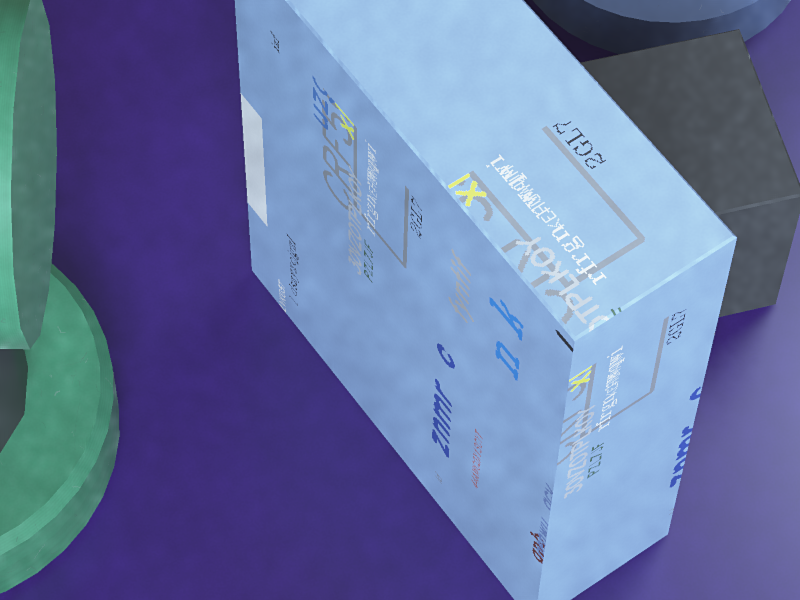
How far is it from the surface at (x=467, y=365) over to the surface at (x=681, y=151)?
Approximately 13.2 cm.

How far is it from the surface at (x=625, y=68) over to the surface at (x=373, y=316)?
Approximately 12.8 cm.

How far is it from the surface at (x=409, y=49) over to the surface at (x=23, y=407)?
Approximately 20.3 cm.

Who's closer to the camera, the surface at (x=681, y=151) or the surface at (x=409, y=49)?
The surface at (x=409, y=49).

distance from camera to the surface at (x=522, y=266)?
Approximately 75.7 cm.

How far does the camera sit from the surface at (x=625, y=68)?
Approximately 93.7 cm.

